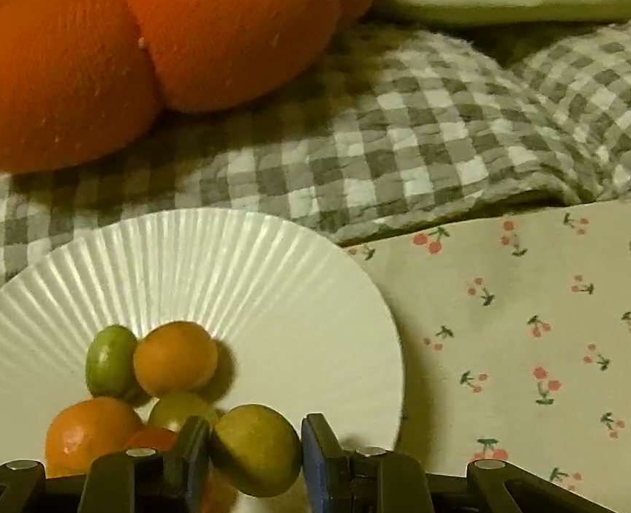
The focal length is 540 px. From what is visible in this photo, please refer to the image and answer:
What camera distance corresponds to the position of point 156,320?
0.254 m

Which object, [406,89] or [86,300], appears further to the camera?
[406,89]

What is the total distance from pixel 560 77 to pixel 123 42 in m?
0.311

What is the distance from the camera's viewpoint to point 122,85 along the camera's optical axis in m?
0.255

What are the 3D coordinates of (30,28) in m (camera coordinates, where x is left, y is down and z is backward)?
(0.150, -0.127, -0.249)

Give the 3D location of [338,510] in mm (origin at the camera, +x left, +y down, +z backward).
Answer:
(-5, 46, -91)

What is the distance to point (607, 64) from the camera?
34.3cm

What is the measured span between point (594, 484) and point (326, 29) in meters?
0.257

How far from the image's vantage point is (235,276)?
252 millimetres

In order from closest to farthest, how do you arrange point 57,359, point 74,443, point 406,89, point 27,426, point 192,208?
point 74,443
point 27,426
point 57,359
point 192,208
point 406,89

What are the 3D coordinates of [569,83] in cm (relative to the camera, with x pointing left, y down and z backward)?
(-19.0, -12.9, -36.1)

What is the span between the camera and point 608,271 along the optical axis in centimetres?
24.6

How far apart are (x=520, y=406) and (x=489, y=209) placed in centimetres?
10.8

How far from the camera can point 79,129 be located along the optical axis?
0.850 ft

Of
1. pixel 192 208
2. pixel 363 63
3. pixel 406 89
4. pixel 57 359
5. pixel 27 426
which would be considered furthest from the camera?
pixel 363 63

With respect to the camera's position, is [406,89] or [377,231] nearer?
[377,231]

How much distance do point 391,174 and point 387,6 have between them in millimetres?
216

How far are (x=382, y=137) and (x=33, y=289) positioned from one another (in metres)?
0.205

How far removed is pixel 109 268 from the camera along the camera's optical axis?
26.5 centimetres

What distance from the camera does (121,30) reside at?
0.250 metres

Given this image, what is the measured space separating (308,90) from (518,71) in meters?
0.207

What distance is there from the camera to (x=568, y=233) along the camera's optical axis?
0.848 feet

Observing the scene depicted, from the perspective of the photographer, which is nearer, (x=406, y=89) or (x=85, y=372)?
(x=85, y=372)
